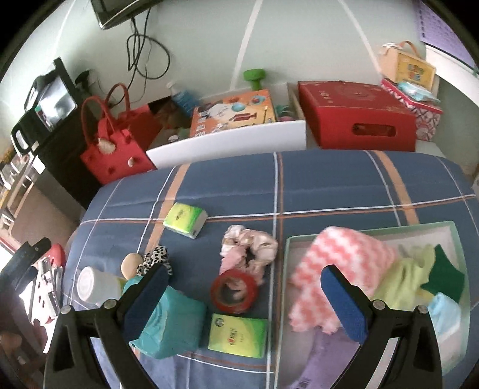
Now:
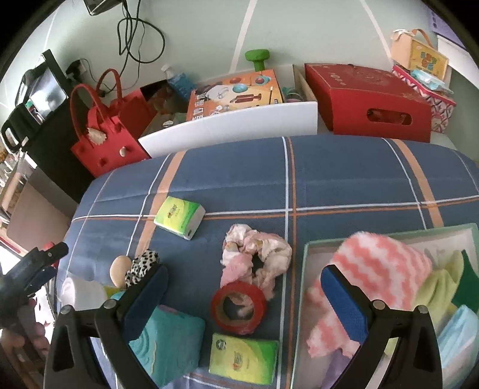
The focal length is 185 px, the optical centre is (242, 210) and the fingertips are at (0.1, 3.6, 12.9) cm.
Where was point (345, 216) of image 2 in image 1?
[325, 217]
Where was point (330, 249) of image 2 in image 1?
[309, 242]
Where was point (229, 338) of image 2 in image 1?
[226, 317]
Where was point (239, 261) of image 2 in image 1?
[235, 252]
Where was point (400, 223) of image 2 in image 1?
[374, 222]
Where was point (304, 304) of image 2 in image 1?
[287, 287]
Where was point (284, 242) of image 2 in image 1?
[271, 238]
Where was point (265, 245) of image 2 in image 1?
[255, 240]
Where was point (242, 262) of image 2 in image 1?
[237, 253]
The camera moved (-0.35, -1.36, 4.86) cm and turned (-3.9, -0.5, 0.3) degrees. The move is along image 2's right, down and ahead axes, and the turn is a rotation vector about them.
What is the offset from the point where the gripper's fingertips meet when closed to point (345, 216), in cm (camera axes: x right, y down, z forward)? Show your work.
Same point in image 1: (325, 217)
Lens distortion: too large to triangulate
Depth ≈ 19.8 cm
Right of the camera ≈ 12.5 cm
Down from the camera ≈ 0.6 cm
From the fingertips = (right, down, depth) - fingertips = (12.5, 0.6, 19.8) - (0.1, 3.6, 12.9) = (12.4, -3.0, 6.9) cm
Is that point where the fingertips would close? no
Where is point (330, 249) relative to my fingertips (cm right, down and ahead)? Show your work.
Same point in image 1: (309, 242)
Lens distortion: too large to triangulate
Depth ≈ 16.3 cm
Right of the camera ≈ 8.6 cm
Down from the camera ≈ 3.8 cm
From the fingertips = (right, down, depth) - fingertips = (8.6, 3.8, 16.3) - (0.1, 3.6, 12.9) = (8.5, 0.2, 3.4) cm
Is that point where the fingertips would close? no
